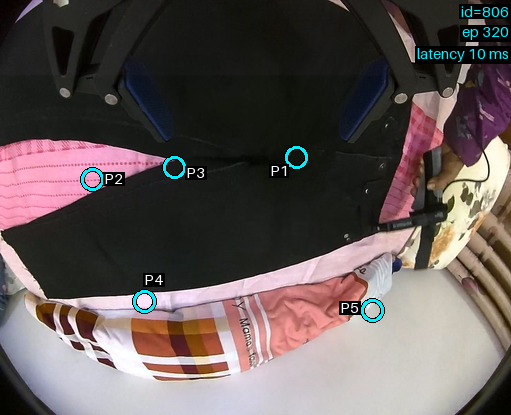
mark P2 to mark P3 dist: 102 millimetres
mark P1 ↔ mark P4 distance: 351 millimetres
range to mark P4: 287 millimetres
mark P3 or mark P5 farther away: Mark P5
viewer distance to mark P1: 223 millimetres
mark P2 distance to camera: 166 millimetres
